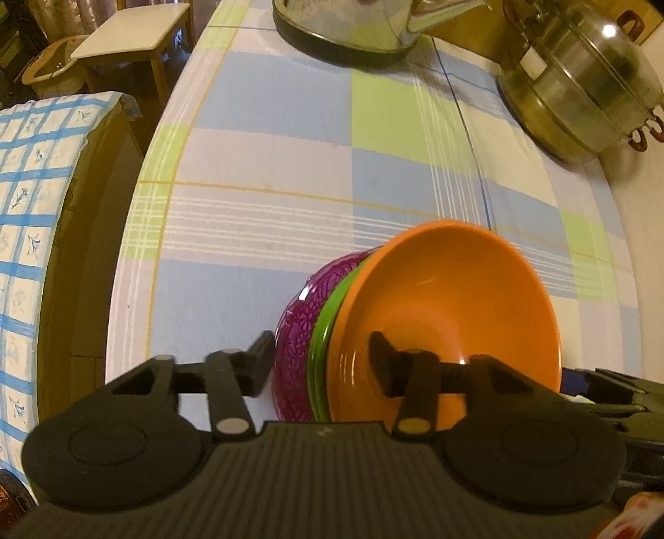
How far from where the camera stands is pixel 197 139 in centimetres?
28.9

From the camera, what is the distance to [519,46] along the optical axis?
345 mm

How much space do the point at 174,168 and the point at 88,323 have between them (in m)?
0.685

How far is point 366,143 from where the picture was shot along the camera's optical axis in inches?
13.10

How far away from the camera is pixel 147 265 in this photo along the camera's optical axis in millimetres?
239

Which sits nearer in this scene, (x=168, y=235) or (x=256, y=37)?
(x=168, y=235)

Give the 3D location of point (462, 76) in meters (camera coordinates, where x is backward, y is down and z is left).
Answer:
(-0.441, -0.334, -0.252)

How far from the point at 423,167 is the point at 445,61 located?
0.300 metres

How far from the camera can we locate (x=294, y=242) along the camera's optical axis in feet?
0.904

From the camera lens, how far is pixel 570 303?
12.90 inches

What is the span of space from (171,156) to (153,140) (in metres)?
0.035

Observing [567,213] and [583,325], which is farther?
[567,213]

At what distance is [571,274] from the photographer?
1.132 feet

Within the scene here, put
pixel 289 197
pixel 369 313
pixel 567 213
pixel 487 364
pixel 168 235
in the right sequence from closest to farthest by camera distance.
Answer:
pixel 487 364 → pixel 369 313 → pixel 168 235 → pixel 289 197 → pixel 567 213

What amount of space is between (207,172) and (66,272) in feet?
1.842

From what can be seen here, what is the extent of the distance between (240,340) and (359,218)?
0.158 m

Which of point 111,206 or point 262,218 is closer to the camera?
point 262,218

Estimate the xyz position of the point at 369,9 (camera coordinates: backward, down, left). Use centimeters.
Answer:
(-29.0, -31.8, -5.9)

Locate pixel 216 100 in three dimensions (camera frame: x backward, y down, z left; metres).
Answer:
(-0.311, -0.188, 0.126)

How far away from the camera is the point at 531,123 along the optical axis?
1.305 ft

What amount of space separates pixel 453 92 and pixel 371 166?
25.1cm

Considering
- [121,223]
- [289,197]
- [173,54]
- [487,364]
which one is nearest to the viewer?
[487,364]

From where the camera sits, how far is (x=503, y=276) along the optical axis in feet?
0.541
